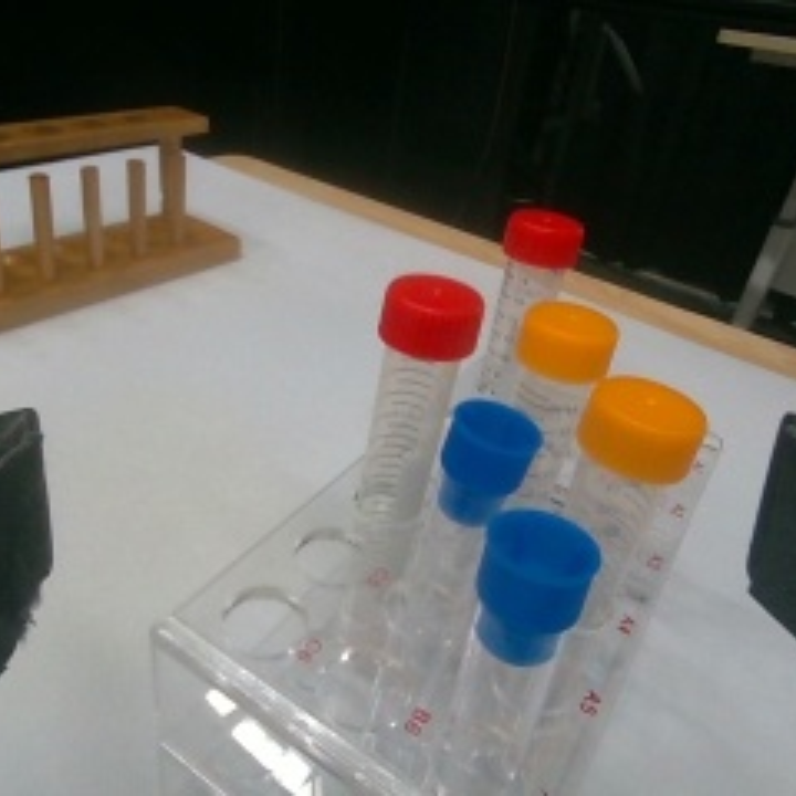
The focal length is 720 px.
### When the blue cap @ (542, 555) is dragged toward the photo's centre, which side of it leads, left or right?
left

### The blue cap @ (542, 555) sits toward which compass direction, east or west, if this photo was taken with the camera level and looking south?
west

